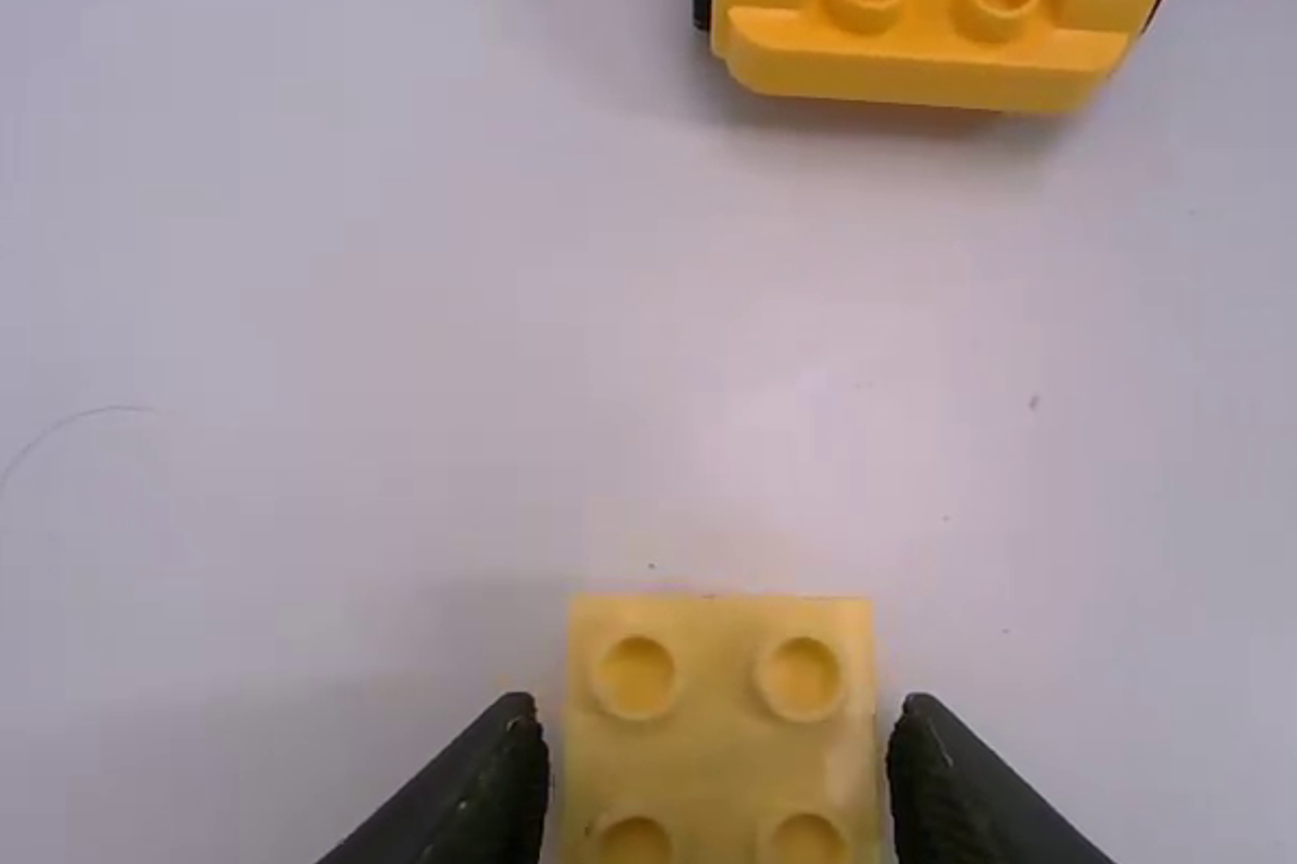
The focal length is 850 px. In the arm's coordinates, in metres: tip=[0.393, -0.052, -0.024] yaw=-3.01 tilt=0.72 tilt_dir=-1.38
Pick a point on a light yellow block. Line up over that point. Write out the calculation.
Light yellow block: pixel (723, 762)
Spot straight below the gripper: (714, 743)
Offset right in the image ~ 0.001 m
Offset up in the image ~ -0.002 m
Image right, in the arm's axes = (cos(yaw), sin(yaw)) = (cos(-3.01), sin(-3.01)) = (-0.991, -0.131)
Image up, in the arm's axes = (-sin(yaw), cos(yaw)) = (0.131, -0.991)
Move = offset right * image right + offset up * image up = 0.001 * (-0.991, -0.131) + (-0.002) * (0.131, -0.991) = (-0.001, 0.002) m
Goal = tip + move = (0.393, -0.052) + (-0.001, 0.002) = (0.392, -0.050) m
Length of the move = sqrt((-0.001)**2 + 0.002**2) = 0.002 m
Lined up already (within 0.02 m)? 0.002 < 0.02, so yes
